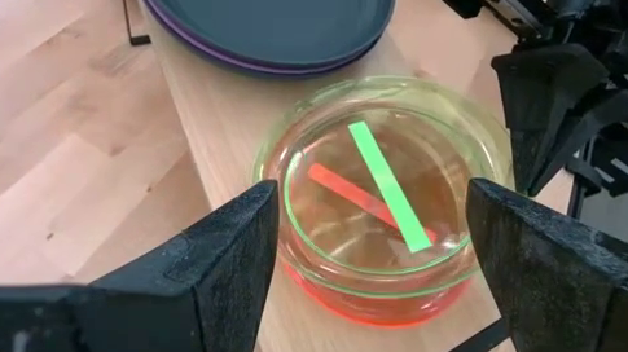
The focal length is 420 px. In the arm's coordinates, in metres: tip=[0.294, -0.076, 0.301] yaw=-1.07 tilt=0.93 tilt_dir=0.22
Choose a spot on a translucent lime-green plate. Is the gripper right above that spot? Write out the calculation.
Translucent lime-green plate: at (373, 185)
Spot straight below the gripper: (227, 323)
Offset right in the picture: about 0.072 m
Offset up in the picture: about 0.078 m
Picture right, in the arm's axes = (cos(yaw), sin(yaw)) = (cos(-1.07), sin(-1.07)) = (0.480, -0.877)
Picture up, in the arm's axes = (-sin(yaw), cos(yaw)) = (0.877, 0.480)
Move = offset right * picture right + offset up * picture up = 0.072 * (0.480, -0.877) + 0.078 * (0.877, 0.480) = (0.103, -0.026) m
New position = tip + move = (0.294, -0.076) + (0.103, -0.026) = (0.397, -0.102) m
Length of the move = sqrt(0.103^2 + (-0.026)^2) = 0.106 m
Lined up (within 0.02 m)? 0.106 >= 0.02, so no
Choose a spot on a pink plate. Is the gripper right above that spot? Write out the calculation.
Pink plate: at (348, 290)
Spot straight below the gripper: (227, 323)
Offset right in the picture: about 0.053 m
Offset up in the picture: about 0.007 m
Picture right, in the arm's axes = (cos(yaw), sin(yaw)) = (cos(-1.07), sin(-1.07)) = (0.480, -0.877)
Picture up, in the arm's axes = (-sin(yaw), cos(yaw)) = (0.877, 0.480)
Move = offset right * picture right + offset up * picture up = 0.053 * (0.480, -0.877) + 0.007 * (0.877, 0.480) = (0.032, -0.043) m
New position = tip + move = (0.294, -0.076) + (0.032, -0.043) = (0.326, -0.119) m
Length of the move = sqrt(0.032^2 + (-0.043)^2) = 0.054 m
Lined up (within 0.02 m)? 0.054 >= 0.02, so no
